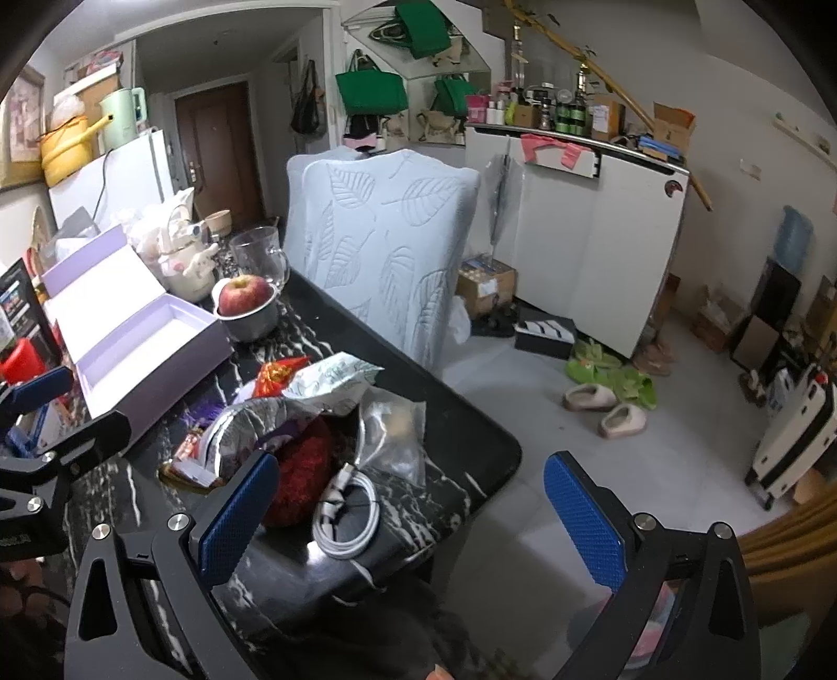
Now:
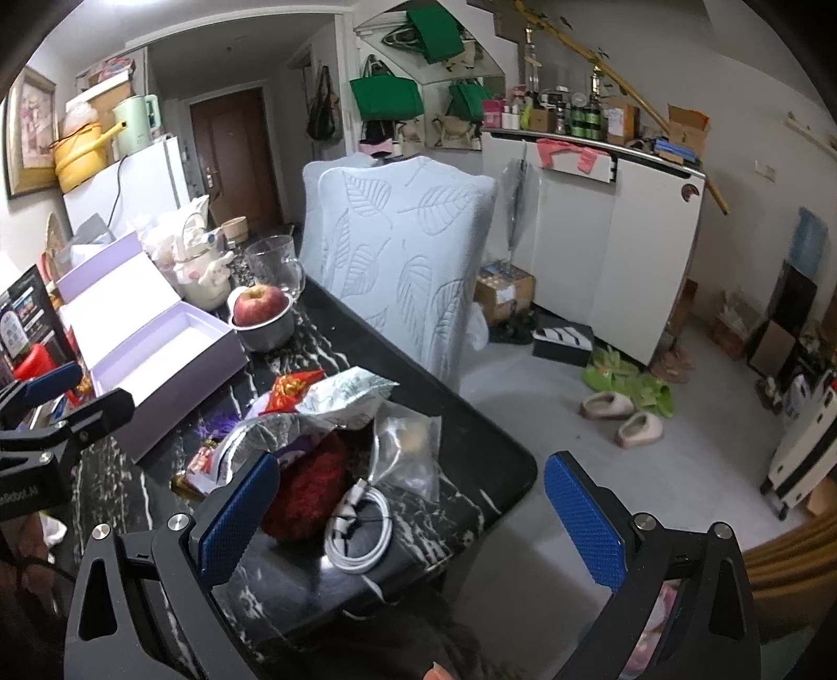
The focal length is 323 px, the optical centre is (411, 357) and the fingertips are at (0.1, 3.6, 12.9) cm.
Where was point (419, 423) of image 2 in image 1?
[404, 407]
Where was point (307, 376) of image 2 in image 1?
[293, 362]
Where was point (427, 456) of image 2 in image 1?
[413, 440]
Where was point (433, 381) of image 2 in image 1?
[417, 368]
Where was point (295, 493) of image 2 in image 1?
[282, 477]
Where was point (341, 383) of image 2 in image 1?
[327, 368]
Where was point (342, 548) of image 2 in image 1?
[330, 533]
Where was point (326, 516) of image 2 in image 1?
[314, 501]
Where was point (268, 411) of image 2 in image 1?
[255, 397]
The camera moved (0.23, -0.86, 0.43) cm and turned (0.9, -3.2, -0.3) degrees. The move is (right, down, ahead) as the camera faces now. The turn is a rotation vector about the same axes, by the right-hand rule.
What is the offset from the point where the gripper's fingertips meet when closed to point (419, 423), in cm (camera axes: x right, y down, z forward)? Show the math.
Match in image 1: (404, 407)
Lens distortion: small
With the camera's turn undone = (404, 407) rotated by (-0.9, 3.2, 0.3) degrees = (422, 412)
Disparity in y = 412 - 423 = -11 px
Pixels from centre = 412 - 357 = 55 px
Depth = (focal length * move down - pixels from centre * move ahead) / disparity = (323 * (-0.86) - 55 * 0.43) / (-11) = (-277.78 - 23.65) / (-11) = -301.43 / (-11) = 27.4 cm
Right of the camera = (x - centre x) * depth / focal length = (419 - 411) * 27.4 / 323 = 0.7 cm
Down from the camera = (y - centre y) * depth / focal length = (423 - 357) * 27.4 / 323 = 5.6 cm
From the fingertips = (right, down, depth) - fingertips = (0.7, 5.6, 27.4) - (0.1, 3.6, 12.9) = (0.6, 2.0, 14.5) cm
Is that point where the fingertips would close? no
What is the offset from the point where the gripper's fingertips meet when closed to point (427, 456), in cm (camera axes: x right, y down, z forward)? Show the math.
Match in image 1: (413, 440)
Lens distortion: too large to triangulate
Depth ~ 25.8 cm
Right of the camera ~ 1.3 cm
Down from the camera ~ 8.2 cm
From the fingertips = (right, down, depth) - fingertips = (1.3, 8.2, 25.8) - (0.1, 3.6, 12.9) = (1.2, 4.6, 12.9) cm
Is that point where the fingertips would close? no
